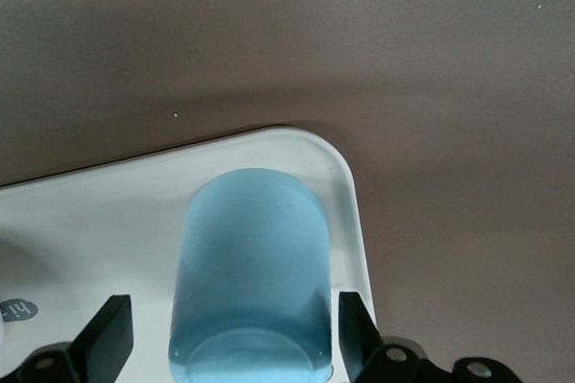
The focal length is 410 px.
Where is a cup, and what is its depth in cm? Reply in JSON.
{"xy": [250, 274], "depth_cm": 13.8}
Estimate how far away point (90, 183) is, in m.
0.201
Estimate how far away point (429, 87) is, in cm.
18.5
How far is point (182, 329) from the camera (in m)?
0.132
